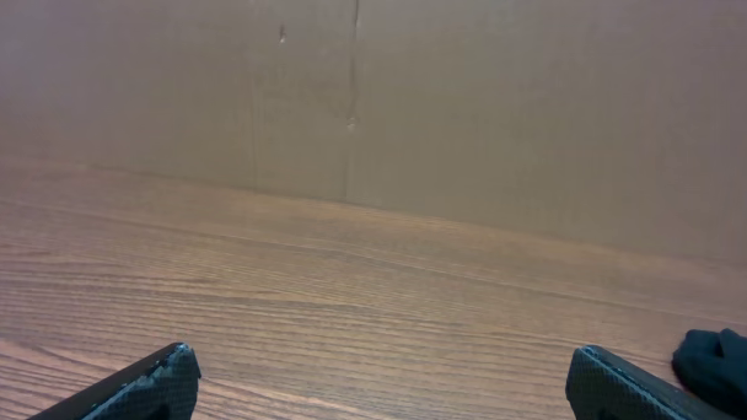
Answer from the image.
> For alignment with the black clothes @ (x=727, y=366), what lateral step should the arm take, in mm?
Roughly 315 mm right for the black clothes @ (x=727, y=366).
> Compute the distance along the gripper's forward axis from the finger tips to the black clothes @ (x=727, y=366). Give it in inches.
About 8.0 in along the axis.
